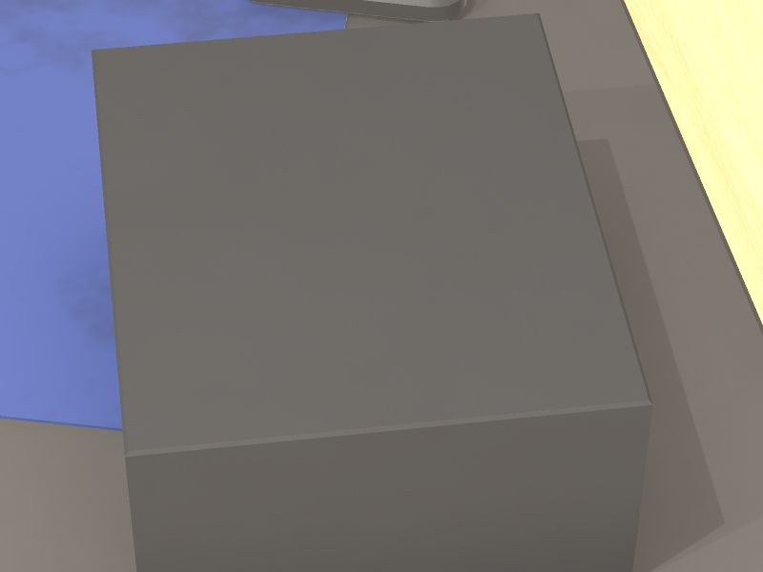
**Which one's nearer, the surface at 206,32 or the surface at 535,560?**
It looks like the surface at 535,560 is nearer.

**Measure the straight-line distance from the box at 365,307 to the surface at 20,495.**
10.2 centimetres or so.

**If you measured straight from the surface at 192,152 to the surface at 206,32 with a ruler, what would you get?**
13.4 centimetres

